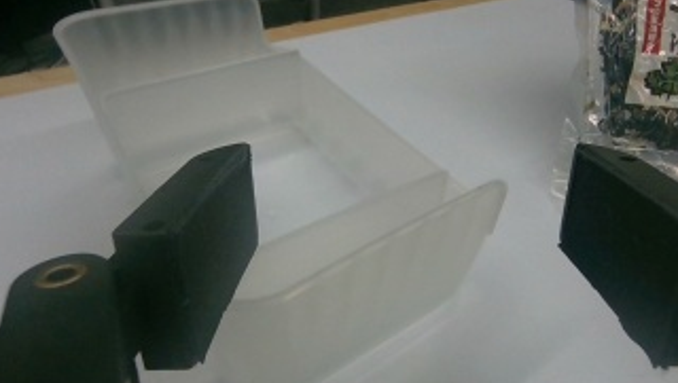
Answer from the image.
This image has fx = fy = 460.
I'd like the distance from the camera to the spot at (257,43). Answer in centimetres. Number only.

33.2

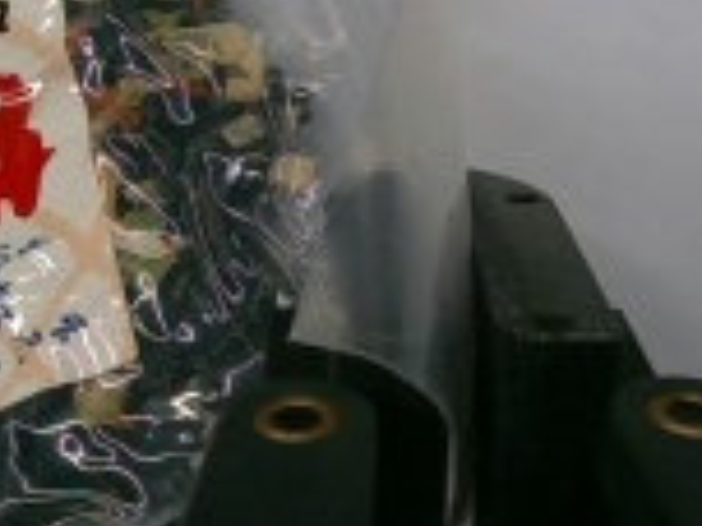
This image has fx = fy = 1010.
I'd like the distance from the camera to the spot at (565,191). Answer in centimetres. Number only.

13.3

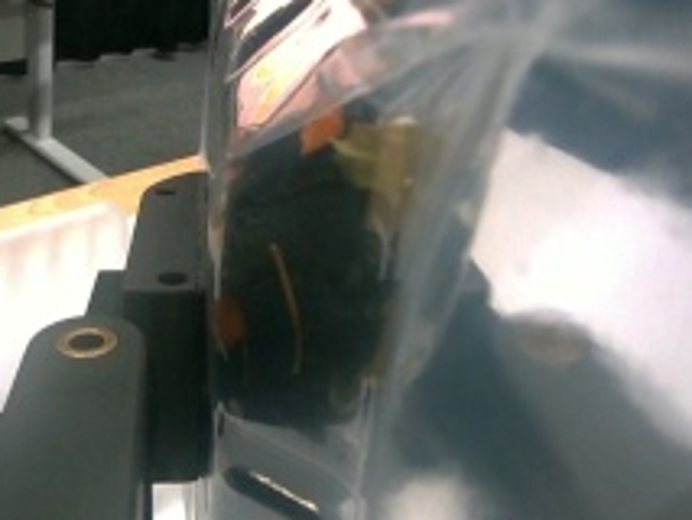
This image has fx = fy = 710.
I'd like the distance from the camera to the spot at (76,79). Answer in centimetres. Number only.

225.4

